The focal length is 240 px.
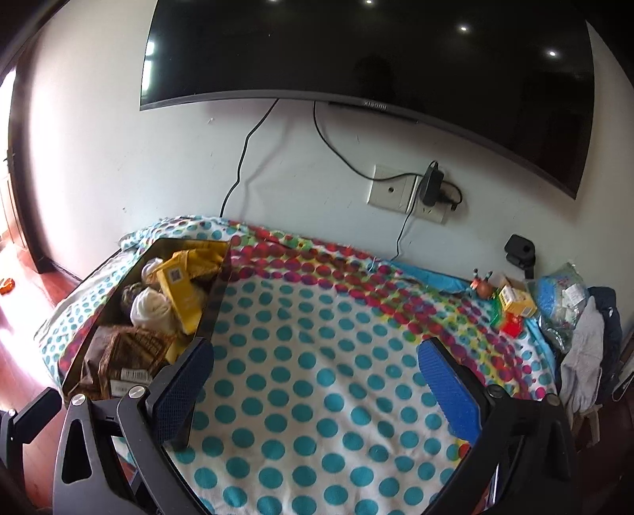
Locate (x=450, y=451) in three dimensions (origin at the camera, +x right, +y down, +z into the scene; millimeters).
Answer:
(163, 223, 202)

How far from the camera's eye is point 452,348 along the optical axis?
347mm

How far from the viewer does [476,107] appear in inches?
10.05

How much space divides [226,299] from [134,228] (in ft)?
1.866

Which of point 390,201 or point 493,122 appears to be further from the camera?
point 390,201

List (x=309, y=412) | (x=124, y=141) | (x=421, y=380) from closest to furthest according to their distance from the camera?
1. (x=309, y=412)
2. (x=421, y=380)
3. (x=124, y=141)

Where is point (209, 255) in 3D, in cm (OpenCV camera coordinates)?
(-16.8, -2.1, 35.7)

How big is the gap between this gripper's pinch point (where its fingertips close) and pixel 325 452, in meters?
0.177

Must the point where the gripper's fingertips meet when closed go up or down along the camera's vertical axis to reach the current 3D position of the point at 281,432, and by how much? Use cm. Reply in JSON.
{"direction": "down", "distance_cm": 14.1}

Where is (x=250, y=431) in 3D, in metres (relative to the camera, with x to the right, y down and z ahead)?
(-0.072, 0.175, 0.217)

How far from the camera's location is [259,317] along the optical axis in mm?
358

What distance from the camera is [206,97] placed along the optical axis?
0.321 meters

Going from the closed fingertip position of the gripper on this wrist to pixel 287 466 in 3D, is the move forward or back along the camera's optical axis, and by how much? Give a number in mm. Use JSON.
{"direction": "forward", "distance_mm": 60}

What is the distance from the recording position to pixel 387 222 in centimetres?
49.9

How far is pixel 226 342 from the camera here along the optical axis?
31.1 centimetres

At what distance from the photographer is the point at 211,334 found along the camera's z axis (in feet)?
1.024

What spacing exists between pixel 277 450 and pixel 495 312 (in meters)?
0.466

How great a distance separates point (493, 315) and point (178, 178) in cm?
80.5

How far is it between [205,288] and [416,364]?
1.053ft

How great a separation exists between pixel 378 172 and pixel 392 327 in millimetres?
289

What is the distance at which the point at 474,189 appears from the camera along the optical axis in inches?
16.32

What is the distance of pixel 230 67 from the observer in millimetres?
285

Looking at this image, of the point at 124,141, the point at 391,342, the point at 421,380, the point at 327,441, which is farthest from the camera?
the point at 124,141

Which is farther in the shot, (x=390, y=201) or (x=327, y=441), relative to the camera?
(x=390, y=201)

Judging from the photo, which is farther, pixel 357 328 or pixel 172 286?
pixel 357 328

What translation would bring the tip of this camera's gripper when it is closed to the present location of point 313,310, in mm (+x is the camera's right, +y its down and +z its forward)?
(-6, 29, 256)

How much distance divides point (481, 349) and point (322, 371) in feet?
0.951
